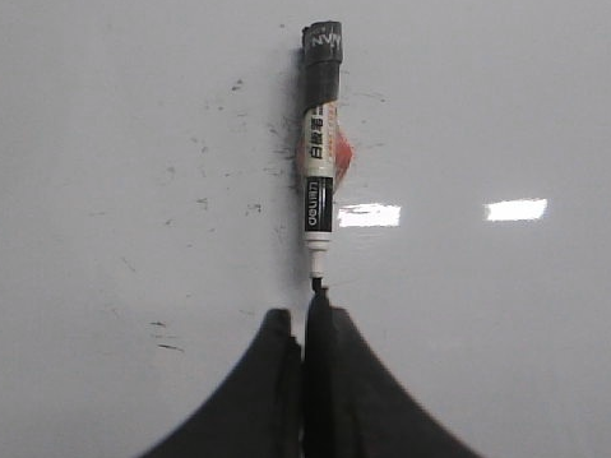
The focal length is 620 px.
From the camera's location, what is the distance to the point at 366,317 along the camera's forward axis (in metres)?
0.35

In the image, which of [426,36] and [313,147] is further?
[426,36]

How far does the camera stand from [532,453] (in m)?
0.34

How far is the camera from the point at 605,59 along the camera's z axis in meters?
0.35

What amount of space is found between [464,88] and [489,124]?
2.4cm

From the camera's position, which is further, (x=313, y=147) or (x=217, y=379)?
(x=217, y=379)

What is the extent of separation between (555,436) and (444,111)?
7.33 inches

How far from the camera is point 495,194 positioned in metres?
0.35

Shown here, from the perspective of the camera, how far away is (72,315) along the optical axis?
1.120 feet

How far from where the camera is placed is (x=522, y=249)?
34.6 cm

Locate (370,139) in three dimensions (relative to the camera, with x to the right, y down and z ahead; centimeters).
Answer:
(3.6, -4.9, 34.4)

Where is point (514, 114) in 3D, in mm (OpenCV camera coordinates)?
(117, -64, 348)

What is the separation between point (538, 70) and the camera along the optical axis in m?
0.35

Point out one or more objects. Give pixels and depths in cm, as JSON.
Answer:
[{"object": "marker", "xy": [320, 138], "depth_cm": 31.5}, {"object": "whiteboard", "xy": [564, 74], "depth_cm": 34.9}]

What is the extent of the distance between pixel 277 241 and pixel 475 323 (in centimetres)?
11.7

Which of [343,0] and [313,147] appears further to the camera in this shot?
[343,0]

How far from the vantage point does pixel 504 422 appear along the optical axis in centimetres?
34.2

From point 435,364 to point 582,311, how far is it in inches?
3.34
